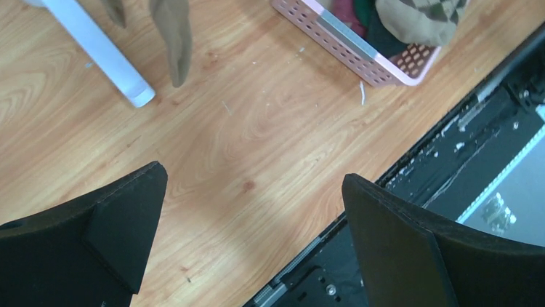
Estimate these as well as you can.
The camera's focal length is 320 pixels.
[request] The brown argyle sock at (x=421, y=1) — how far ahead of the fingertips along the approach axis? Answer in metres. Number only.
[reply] 0.272
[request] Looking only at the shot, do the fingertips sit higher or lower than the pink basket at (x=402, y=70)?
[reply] Lower
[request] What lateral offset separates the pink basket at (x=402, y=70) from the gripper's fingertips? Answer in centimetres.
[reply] 18.8 right
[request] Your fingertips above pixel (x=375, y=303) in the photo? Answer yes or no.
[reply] Yes
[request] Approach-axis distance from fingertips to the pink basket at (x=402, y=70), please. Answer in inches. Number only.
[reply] 9.6
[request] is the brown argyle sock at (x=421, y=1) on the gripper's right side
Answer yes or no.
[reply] Yes
